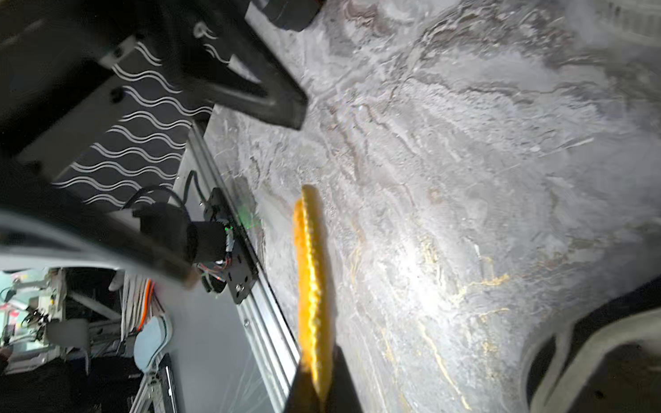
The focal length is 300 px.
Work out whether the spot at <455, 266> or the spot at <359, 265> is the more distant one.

The spot at <359, 265>

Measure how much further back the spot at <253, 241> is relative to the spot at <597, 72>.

267 mm

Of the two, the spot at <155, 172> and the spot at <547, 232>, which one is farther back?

The spot at <155, 172>

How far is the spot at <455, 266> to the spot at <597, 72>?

150 mm

